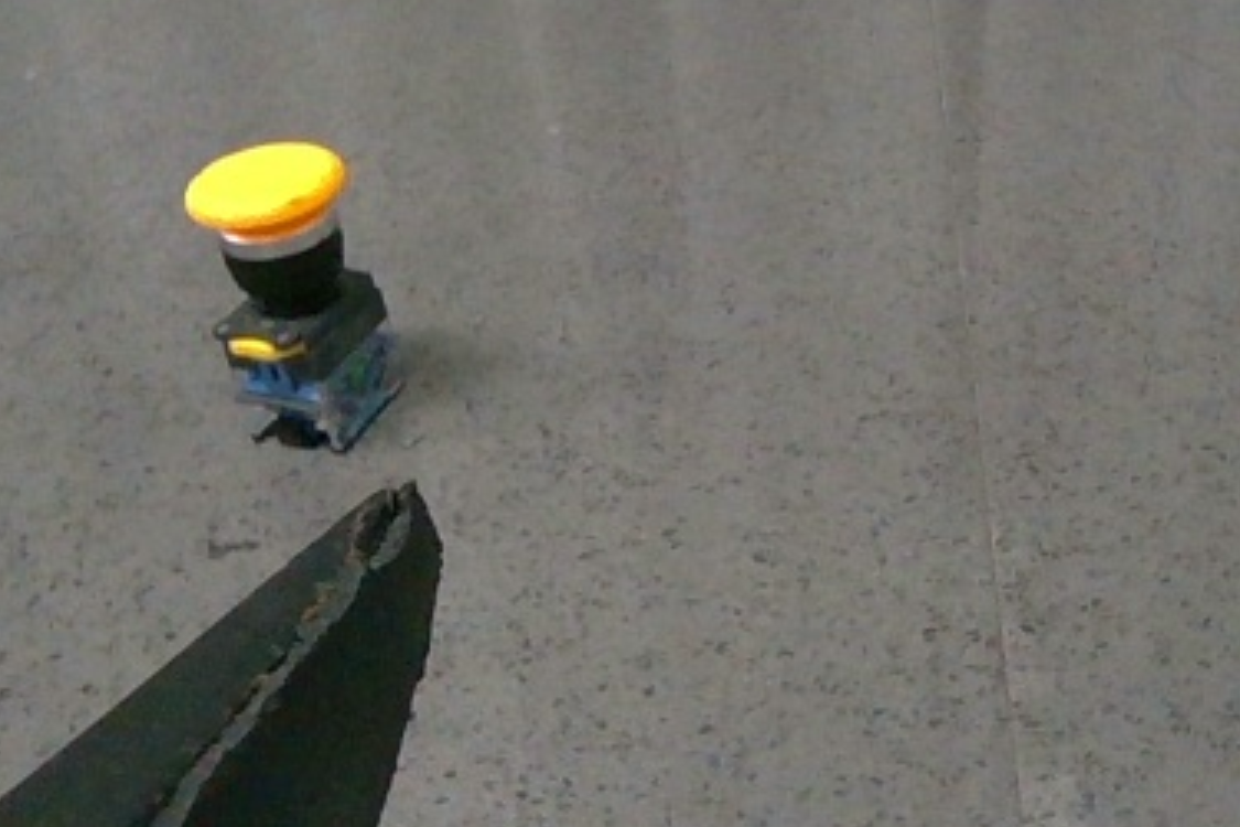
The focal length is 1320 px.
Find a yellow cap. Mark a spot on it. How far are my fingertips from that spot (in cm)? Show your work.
Where the fingertips would meet: pixel (924, 519), depth ≈ 10.0 cm
Yellow cap: pixel (272, 190), depth ≈ 32.7 cm
Forward = object depth − fingertip depth = 32.7 − 10.0 = 22.7 cm
Right of the fingertips ≈ -14.4 cm
Down from the fingertips ≈ -3.1 cm
Straight-line distance = √(forward² + right² + down²) = √(22.7² + (-14.4)² + (-3.1)²) = 27.1 cm
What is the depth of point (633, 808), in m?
0.26
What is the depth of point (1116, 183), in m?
0.48
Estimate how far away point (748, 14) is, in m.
0.64
